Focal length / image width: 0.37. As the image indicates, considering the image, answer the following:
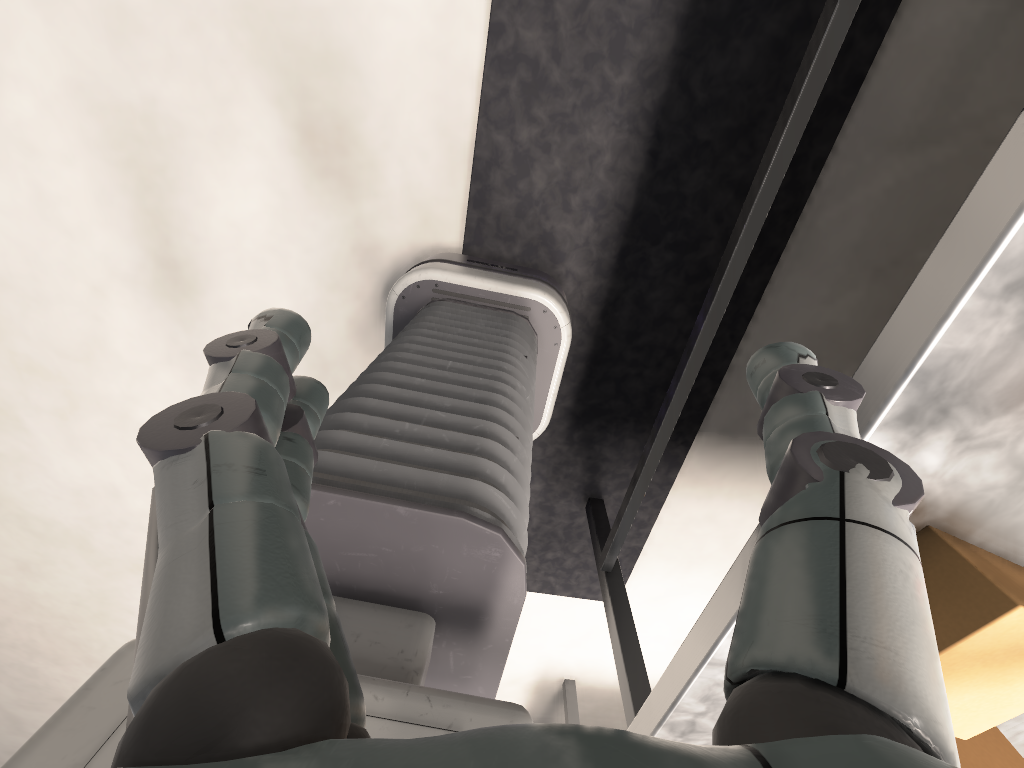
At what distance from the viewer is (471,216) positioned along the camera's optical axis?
113.1 cm

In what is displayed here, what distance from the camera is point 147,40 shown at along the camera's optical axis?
0.978 m

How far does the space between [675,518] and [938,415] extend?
1.347 m

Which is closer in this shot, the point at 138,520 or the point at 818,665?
the point at 818,665

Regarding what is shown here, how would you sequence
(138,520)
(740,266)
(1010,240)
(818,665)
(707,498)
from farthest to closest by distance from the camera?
(138,520) → (707,498) → (740,266) → (1010,240) → (818,665)

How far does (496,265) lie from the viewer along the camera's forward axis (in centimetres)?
110.7

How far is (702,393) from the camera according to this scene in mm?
1377

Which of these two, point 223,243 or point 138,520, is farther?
point 138,520

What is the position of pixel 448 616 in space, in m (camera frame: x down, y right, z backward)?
(0.259, -0.071, -0.456)

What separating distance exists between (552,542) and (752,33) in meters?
1.708

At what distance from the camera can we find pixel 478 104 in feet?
3.366

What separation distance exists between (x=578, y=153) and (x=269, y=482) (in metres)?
1.185

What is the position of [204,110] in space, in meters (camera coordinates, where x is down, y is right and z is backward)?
(-0.696, -0.783, -1.042)

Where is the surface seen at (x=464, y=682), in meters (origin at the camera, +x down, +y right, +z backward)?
(0.374, -0.059, -0.512)

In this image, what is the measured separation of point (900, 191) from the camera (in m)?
1.100

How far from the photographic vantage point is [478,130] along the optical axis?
103.7 cm

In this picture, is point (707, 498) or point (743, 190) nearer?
point (743, 190)

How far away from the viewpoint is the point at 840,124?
3.338ft

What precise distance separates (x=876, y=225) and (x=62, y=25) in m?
2.124

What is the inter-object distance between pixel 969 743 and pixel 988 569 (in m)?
0.441

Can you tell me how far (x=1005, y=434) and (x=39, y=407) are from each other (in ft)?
8.082

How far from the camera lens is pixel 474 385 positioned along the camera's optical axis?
64.7cm

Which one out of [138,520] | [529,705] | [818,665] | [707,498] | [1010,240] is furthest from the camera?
[529,705]
